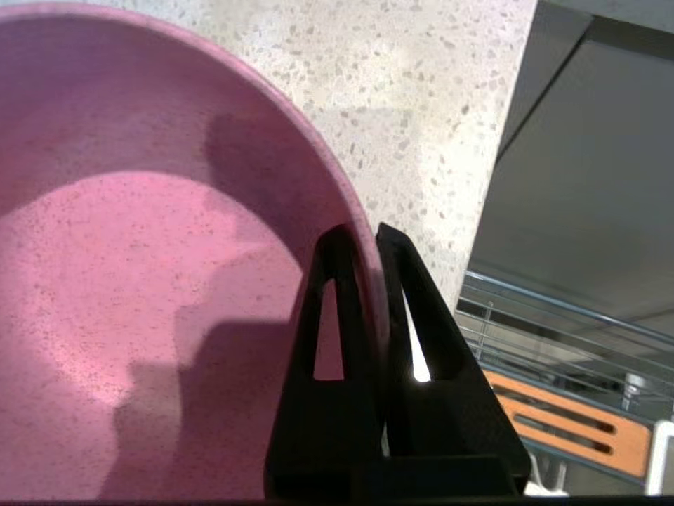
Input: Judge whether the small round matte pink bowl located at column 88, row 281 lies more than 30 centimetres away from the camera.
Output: No
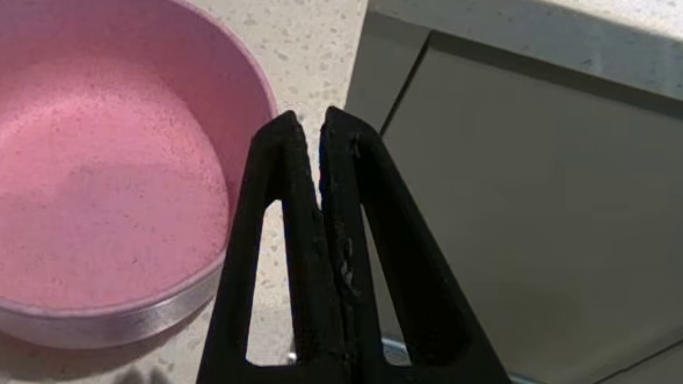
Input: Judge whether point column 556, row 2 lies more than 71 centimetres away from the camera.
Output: No
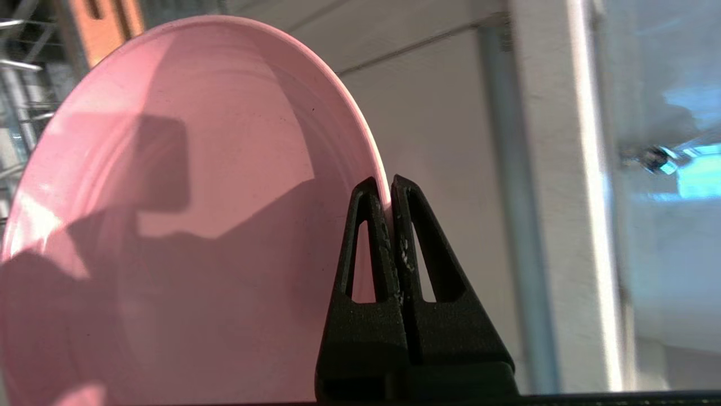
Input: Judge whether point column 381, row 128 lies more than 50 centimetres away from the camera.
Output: No
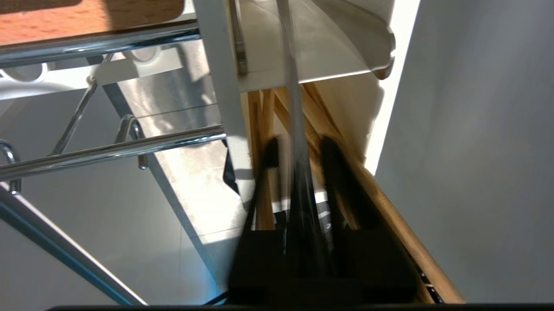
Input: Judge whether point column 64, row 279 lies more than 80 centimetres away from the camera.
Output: No
